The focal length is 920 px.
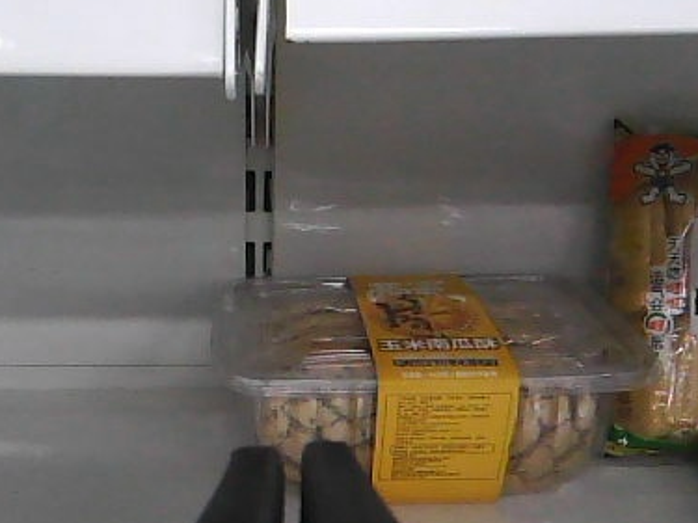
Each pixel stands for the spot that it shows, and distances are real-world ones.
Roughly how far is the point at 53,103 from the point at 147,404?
20.7 centimetres

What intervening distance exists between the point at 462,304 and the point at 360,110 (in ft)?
0.450

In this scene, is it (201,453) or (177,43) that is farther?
(201,453)

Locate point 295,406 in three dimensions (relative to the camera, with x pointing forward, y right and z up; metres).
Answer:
(0.482, -0.028, -0.077)

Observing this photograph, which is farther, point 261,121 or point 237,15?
point 261,121

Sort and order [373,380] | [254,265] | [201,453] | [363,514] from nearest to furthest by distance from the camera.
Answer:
1. [363,514]
2. [373,380]
3. [201,453]
4. [254,265]

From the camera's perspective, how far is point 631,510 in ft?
1.703

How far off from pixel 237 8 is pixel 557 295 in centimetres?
40.5

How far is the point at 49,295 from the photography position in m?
0.600

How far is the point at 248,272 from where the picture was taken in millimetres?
607

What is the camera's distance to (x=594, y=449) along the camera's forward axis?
51.8cm

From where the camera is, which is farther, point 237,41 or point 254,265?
point 254,265

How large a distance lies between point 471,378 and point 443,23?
0.281 metres

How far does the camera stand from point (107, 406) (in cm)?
60.5

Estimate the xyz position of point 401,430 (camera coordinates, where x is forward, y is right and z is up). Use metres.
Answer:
(0.476, 0.027, -0.088)

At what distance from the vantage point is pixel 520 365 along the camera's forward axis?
1.581 feet

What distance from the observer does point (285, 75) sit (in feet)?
1.858

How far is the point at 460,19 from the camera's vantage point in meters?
0.213

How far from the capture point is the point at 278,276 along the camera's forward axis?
0.610 meters

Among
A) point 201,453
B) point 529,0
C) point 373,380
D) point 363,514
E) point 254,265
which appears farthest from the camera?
point 254,265

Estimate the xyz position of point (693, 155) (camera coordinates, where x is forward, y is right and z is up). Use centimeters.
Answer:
(56.9, 20.5, 6.3)

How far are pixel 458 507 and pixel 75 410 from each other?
260 mm

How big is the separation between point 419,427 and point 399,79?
0.725 ft
